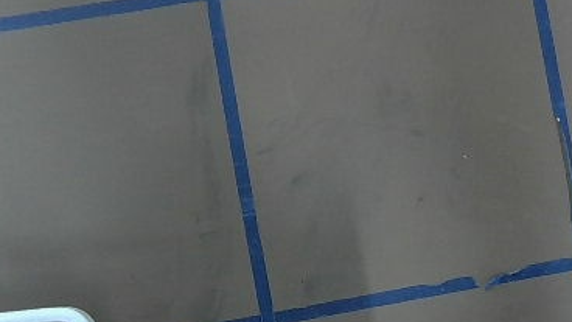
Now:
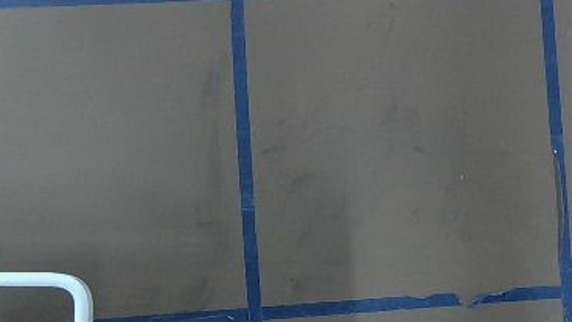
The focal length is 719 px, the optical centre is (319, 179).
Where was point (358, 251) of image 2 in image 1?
[366, 244]
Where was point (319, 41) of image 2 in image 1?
[303, 32]
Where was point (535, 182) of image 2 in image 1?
[540, 153]
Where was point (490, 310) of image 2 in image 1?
[508, 289]
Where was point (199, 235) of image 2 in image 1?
[202, 246]
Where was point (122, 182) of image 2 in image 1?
[116, 201]
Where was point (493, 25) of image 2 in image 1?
out of view
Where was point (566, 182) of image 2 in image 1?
out of view
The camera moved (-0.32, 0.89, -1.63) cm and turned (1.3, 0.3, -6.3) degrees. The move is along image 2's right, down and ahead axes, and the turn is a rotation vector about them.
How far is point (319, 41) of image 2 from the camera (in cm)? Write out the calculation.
Same point in image 1: (303, 32)
Lens distortion: small
Without the rotation = (303, 32) rotated by (-1.3, -0.3, 6.3) degrees = (315, 48)
Disparity in y = 48 - 41 = 7 px, too small to triangulate
Depth by eye ≈ 53.9 cm
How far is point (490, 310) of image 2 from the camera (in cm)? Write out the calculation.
Same point in image 1: (508, 289)
Lens distortion: small
Without the rotation = (508, 289) rotated by (-1.3, -0.3, 6.3) degrees = (491, 326)
Disparity in y = 326 - 310 = 16 px
Pixels from centre = 326 - 179 = 147 px
Depth = (focal length · move down - pixels from centre · move ahead) / disparity = (719 · 0.89 - 147 · (-1.63)) / 16 = (639.91 - (-239.61)) / 16 = 879.52 / 16 = 55.0 cm
